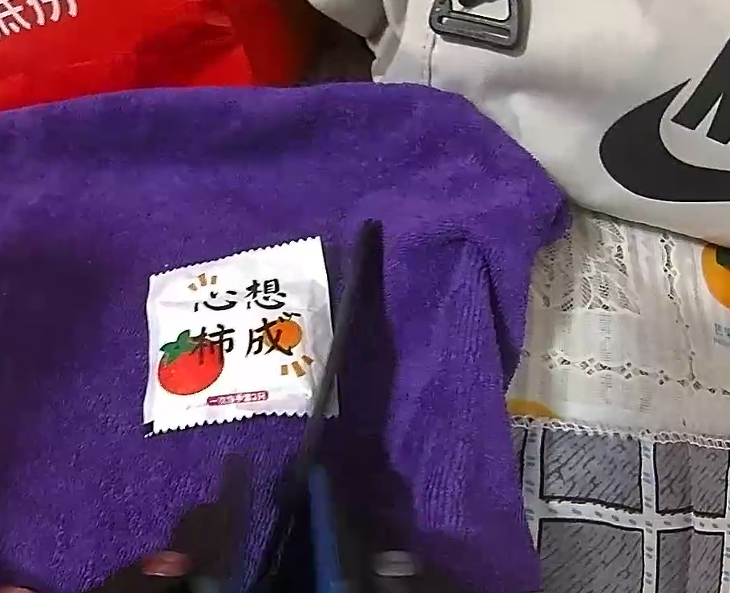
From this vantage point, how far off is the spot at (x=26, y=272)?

175 millimetres.

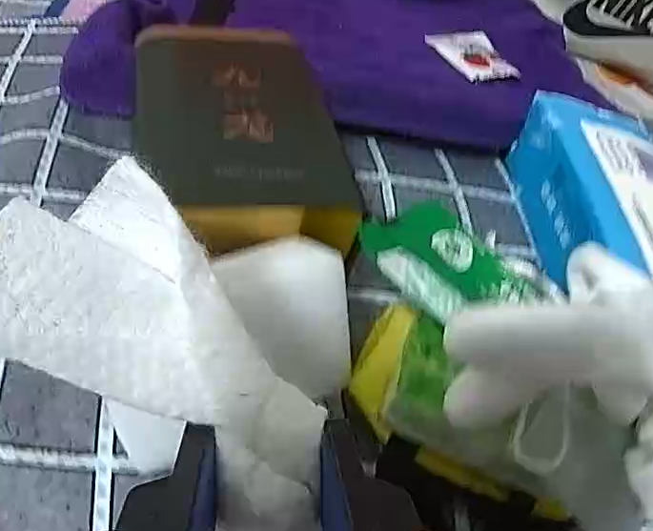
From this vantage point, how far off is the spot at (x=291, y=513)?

104 millimetres.

